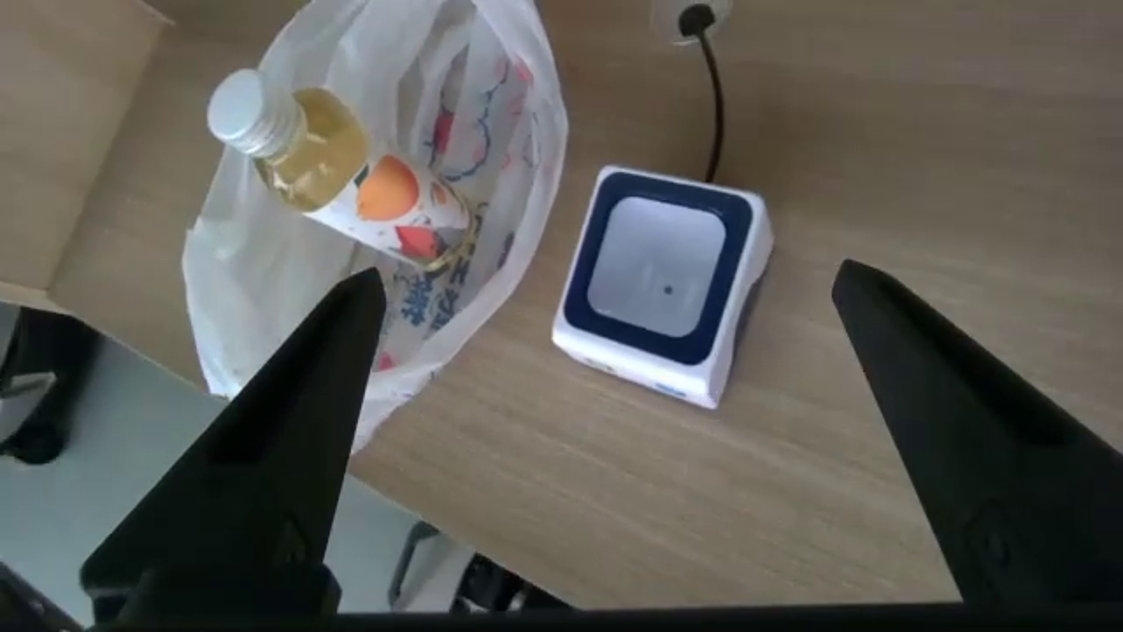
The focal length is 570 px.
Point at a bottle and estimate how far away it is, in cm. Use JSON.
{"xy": [357, 186], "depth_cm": 32.3}
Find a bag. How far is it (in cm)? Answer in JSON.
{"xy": [439, 69], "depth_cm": 46.4}
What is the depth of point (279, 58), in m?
0.405
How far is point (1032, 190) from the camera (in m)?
0.310
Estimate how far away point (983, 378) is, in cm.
8.0
